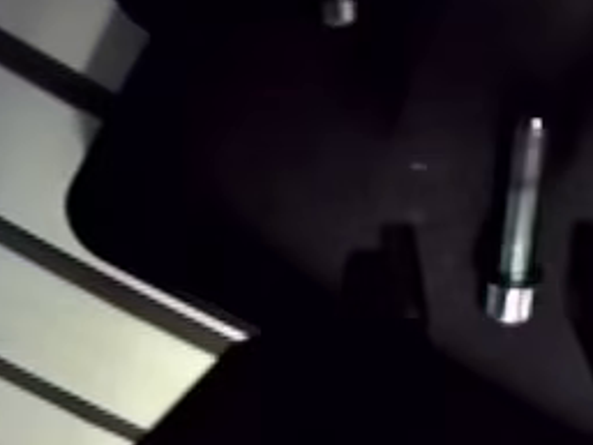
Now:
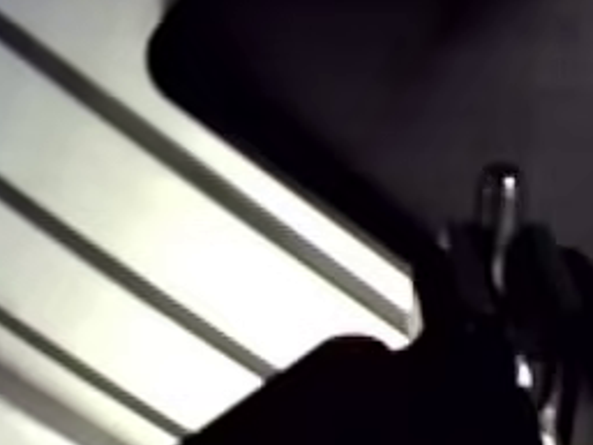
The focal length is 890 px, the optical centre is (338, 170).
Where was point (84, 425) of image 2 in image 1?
out of view
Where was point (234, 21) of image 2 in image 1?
[163, 157]
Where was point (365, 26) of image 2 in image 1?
[316, 143]
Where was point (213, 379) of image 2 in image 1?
out of view
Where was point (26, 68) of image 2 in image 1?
out of view
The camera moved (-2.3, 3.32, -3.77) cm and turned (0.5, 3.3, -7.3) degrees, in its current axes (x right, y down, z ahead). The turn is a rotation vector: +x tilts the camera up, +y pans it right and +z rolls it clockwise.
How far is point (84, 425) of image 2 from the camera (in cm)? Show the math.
In image 1: out of view, so can't triangulate
Depth: about 32.7 cm
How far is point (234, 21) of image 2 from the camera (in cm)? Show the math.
In image 1: (163, 157)
Lens distortion: small
Without the rotation = (163, 157) rotated by (-0.5, -3.3, 7.3) degrees = (112, 139)
Disparity in x = 112 - 234 = -122 px
Pixels from centre = 112 - 338 = -226 px
Depth = (focal length * move right - pixels from centre * move ahead) / disparity = (890 * (-2.3) - (-226) * (-3.77)) / (-122) = (-2047 - 852.02) / (-122) = -2899.02 / (-122) = 23.8 cm
